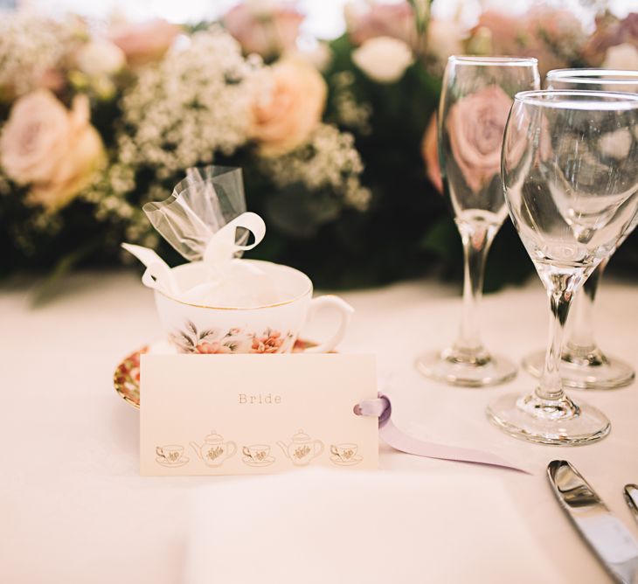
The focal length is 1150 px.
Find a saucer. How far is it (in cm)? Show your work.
Location: (158, 347)
Edge pixels: (113, 377), (315, 344)
Size in the image = sqrt((315 - 113)**2 + (377 - 344)**2) = 205 px
Real size ~ 11.4 cm
Distance from the camera = focal length * real size / size in the image = 1150 * 11.4 / 205 = 64.0 cm
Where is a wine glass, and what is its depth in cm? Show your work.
Location: (476, 198)
Edge pixels: (463, 384), (484, 59)
Size in the image = sqrt((484 - 463)**2 + (384 - 59)**2) = 326 px
Real size ~ 18.7 cm
Distance from the camera = focal length * real size / size in the image = 1150 * 18.7 / 326 = 66.0 cm
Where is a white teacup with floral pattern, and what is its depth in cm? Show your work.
Location: (251, 319)
Edge pixels: (160, 317), (350, 314)
Size in the image = sqrt((350 - 160)**2 + (317 - 314)**2) = 190 px
Real size ~ 9.9 cm
Distance from the camera = focal length * real size / size in the image = 1150 * 9.9 / 190 = 59.9 cm
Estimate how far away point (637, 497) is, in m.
0.545
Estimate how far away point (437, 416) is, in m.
0.643
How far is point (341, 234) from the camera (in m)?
0.870
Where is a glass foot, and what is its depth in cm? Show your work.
Location: (548, 420)
Edge pixels: (487, 412), (610, 428)
Size in the image = sqrt((610 - 487)**2 + (428 - 412)**2) = 124 px
Real size ~ 6.8 cm
Distance from the camera = focal length * real size / size in the image = 1150 * 6.8 / 124 = 63.1 cm
